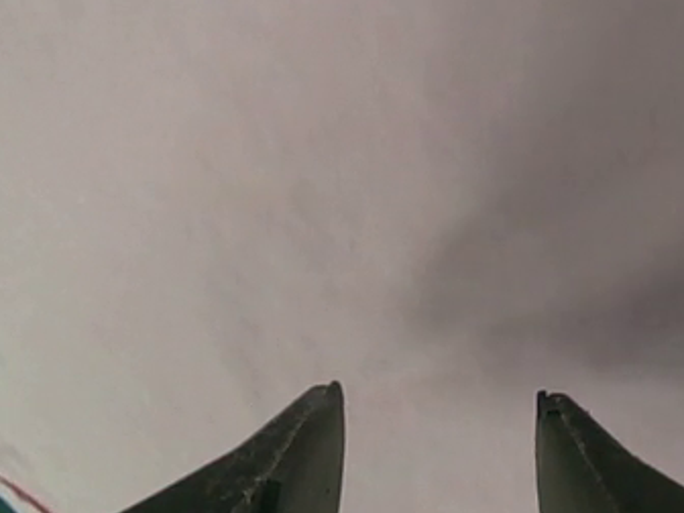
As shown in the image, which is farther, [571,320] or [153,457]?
[153,457]

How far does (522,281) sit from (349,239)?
38 mm

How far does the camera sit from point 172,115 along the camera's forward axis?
17.3 cm

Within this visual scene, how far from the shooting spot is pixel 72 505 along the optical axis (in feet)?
0.98

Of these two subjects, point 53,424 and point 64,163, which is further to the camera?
point 53,424

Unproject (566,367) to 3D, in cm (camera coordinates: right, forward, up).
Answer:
(4.6, 15.9, -2.3)

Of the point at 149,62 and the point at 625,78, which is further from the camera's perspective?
the point at 149,62

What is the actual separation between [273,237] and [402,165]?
3.9 centimetres

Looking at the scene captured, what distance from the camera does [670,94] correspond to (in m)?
0.12

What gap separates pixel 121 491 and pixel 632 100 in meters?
0.22

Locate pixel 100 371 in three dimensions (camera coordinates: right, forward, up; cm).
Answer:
(-6.9, 24.0, -3.4)

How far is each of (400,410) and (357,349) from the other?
19mm

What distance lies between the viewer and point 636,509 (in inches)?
3.22

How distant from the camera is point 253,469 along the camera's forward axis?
0.10 metres

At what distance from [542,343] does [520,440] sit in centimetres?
3.0

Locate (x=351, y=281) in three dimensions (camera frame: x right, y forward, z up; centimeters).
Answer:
(0.2, 17.5, -0.6)

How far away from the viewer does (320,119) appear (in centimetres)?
15.6

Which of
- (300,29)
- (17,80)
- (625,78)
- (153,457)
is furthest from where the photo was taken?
(153,457)

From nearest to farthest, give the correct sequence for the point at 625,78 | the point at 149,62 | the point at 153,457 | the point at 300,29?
the point at 625,78 < the point at 300,29 < the point at 149,62 < the point at 153,457

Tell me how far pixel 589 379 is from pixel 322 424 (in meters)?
0.06

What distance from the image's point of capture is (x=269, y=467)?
0.10 meters

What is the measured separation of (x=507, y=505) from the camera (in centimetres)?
19.0

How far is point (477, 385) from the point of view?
0.568 ft
